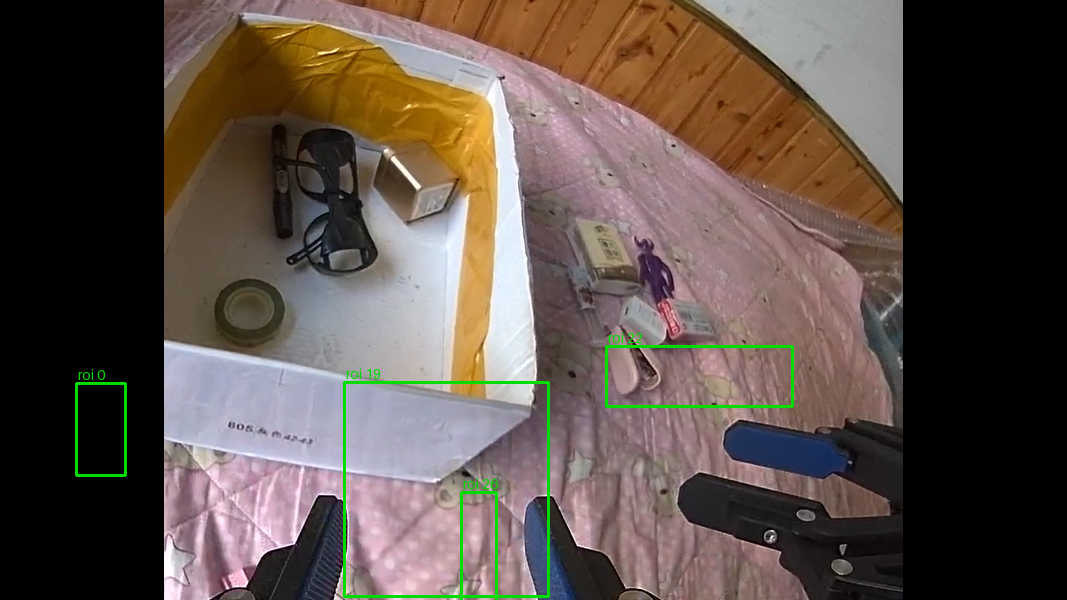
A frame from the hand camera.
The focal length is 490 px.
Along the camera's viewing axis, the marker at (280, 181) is 34.2cm out.
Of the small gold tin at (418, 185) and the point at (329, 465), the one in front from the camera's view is the point at (329, 465).
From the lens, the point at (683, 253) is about 58.5cm away.
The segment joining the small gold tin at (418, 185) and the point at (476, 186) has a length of 4.4cm.
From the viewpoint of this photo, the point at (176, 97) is 23.4cm away.
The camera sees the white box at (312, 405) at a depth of 18.4cm.
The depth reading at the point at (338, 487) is 25.1cm.
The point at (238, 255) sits 30.2cm from the camera.
